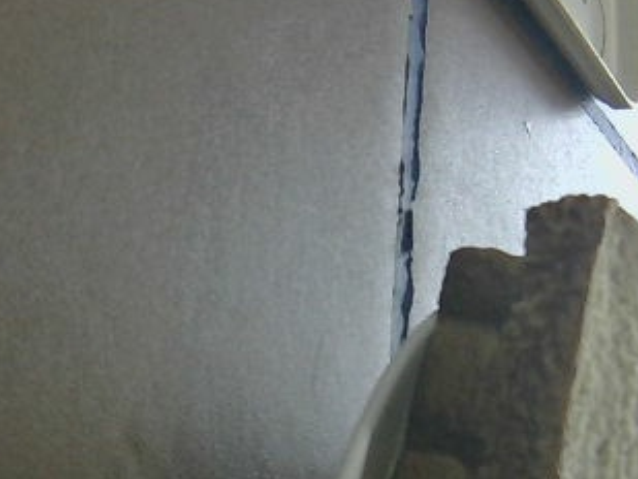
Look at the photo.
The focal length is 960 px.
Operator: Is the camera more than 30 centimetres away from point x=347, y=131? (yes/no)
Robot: No.
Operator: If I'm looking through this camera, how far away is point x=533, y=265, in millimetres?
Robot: Point x=533, y=265 sits about 172 millimetres away.
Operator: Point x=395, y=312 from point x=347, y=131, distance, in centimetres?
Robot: About 4.7 centimetres apart.
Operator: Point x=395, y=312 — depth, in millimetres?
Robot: Somewhere near 243 millimetres.
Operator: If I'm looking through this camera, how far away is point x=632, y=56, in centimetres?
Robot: The camera is 42.9 centimetres from point x=632, y=56.
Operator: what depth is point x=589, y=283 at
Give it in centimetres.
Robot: 16.5 centimetres or so.
